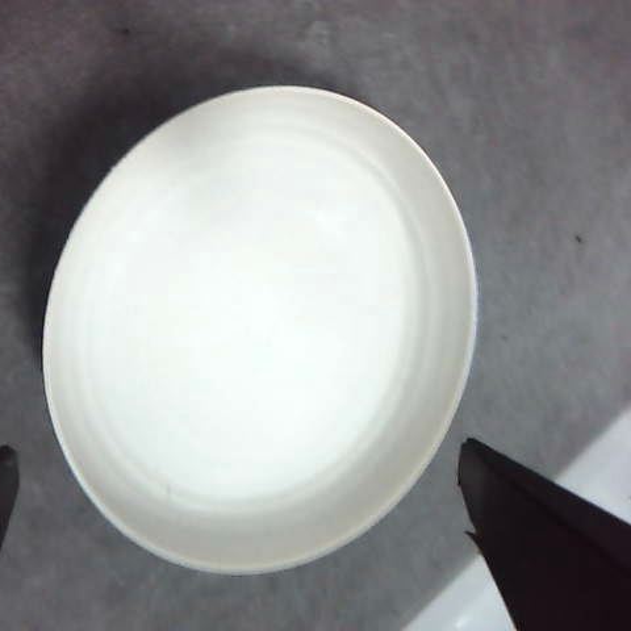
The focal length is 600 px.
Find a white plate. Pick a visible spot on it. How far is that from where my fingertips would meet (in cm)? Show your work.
Where the fingertips would meet: pixel (246, 459), depth ≈ 12.3 cm
White plate: pixel (258, 330), depth ≈ 27.2 cm
Ahead = object depth - fingertip depth = 27.2 - 12.3 = 14.9 cm
Right of the fingertips ≈ 0.7 cm
Down from the fingertips ≈ -2.3 cm
Straight-line distance = sqrt(ahead^2 + right^2 + down^2) = sqrt(14.9^2 + 0.7^2 + (-2.3)^2) = 15.1 cm
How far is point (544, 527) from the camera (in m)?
0.092
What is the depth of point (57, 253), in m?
0.243
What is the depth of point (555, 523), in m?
0.089
